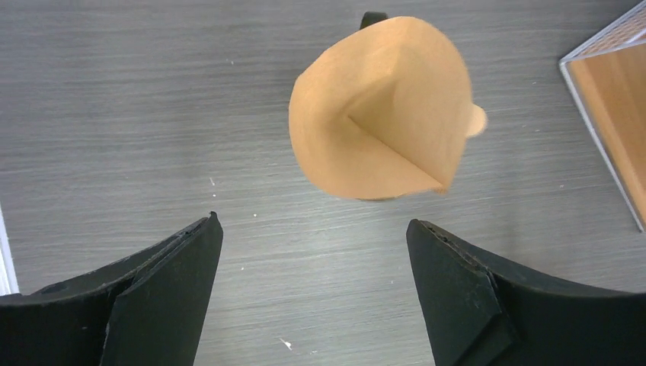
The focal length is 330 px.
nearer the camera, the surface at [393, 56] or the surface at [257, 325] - The surface at [393, 56]
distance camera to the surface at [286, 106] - 40.6 centimetres
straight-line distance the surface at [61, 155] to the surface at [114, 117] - 7.8 centimetres
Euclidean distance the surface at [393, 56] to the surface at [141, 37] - 31.6 centimetres
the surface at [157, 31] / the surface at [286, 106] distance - 16.8 centimetres
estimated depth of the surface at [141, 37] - 37.4 centimetres
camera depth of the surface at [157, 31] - 37.6 centimetres
